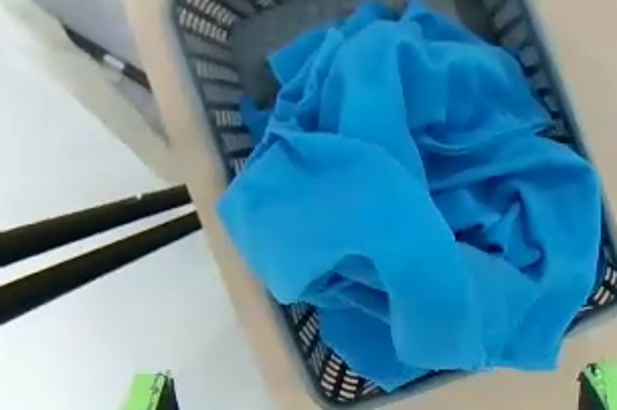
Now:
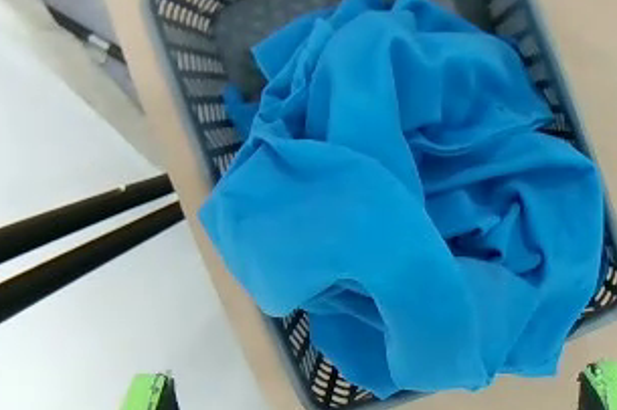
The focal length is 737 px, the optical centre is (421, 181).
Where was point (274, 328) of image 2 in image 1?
[284, 320]
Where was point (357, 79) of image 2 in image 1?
[366, 79]
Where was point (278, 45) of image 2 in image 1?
[292, 54]
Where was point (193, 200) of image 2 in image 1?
[209, 198]
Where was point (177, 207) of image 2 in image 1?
[191, 216]
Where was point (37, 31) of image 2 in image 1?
[52, 50]
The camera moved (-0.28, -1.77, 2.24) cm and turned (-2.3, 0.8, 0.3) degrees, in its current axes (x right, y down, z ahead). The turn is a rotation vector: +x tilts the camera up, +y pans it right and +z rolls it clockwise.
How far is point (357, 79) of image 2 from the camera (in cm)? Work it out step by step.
Match in image 1: (366, 79)
Lens distortion: small
Corrected for the turn = (366, 79) rotated by (2.3, -0.8, -0.3) degrees = (355, 49)
Parallax in y = 49 - 79 = -30 px
Pixels from centre = 49 - 181 = -132 px
Depth = (focal length × move down - pixels from centre × move ahead) / parallax = (737 × (-1.77) - (-132) × 2.24) / (-30) = (-1304.49 - (-295.68)) / (-30) = -1008.81 / (-30) = 33.6 cm
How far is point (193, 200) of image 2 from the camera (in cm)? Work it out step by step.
Match in image 1: (209, 198)
Lens distortion: too large to triangulate
Estimated depth ≈ 54.8 cm
